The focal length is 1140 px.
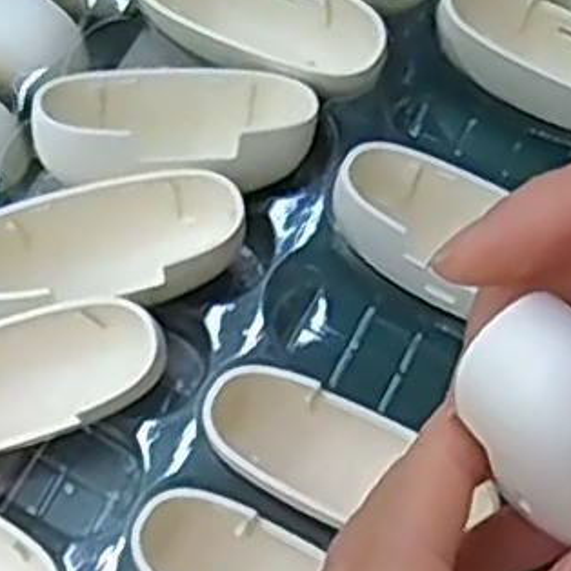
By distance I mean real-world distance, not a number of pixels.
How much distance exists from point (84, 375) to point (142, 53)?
0.091m

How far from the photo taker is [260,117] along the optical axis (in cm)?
29.3

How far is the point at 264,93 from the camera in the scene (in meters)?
0.292

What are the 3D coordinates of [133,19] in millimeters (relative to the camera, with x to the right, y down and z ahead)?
(-41, -72, 305)

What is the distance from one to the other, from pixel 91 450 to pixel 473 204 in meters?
0.114

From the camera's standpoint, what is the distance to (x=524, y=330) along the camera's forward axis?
0.584 ft

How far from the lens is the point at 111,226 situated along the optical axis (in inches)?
11.41

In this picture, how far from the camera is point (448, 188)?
29.0cm

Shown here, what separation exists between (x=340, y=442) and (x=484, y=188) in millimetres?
73

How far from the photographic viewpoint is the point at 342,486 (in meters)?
0.278

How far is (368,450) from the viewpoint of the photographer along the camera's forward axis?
280 millimetres

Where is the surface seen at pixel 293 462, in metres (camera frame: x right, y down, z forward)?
(0.002, 0.044, 0.287)

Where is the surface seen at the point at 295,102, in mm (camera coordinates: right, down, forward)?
(3, -47, 292)

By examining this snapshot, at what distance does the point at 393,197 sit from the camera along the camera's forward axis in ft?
0.969

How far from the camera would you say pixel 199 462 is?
0.852 feet
